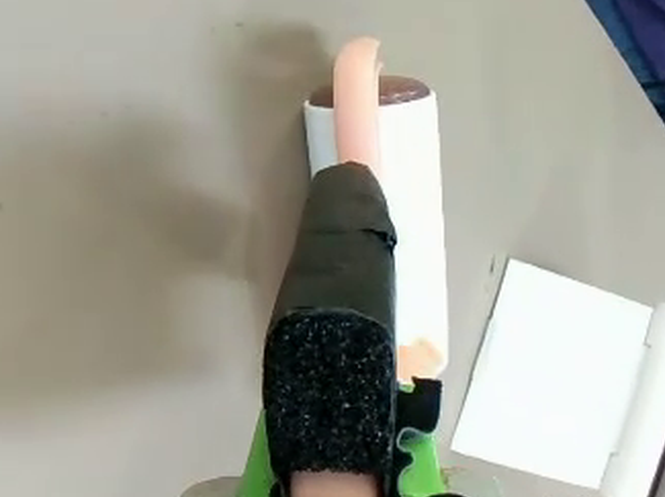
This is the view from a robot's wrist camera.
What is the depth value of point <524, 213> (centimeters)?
38.4 cm.

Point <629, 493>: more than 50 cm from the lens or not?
No.

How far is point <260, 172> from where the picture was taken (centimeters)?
24.6 cm.

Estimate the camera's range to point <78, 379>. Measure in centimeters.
20.8 cm.

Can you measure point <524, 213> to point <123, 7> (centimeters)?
25.1 cm.

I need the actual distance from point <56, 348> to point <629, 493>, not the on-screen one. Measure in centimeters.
29.3 cm.

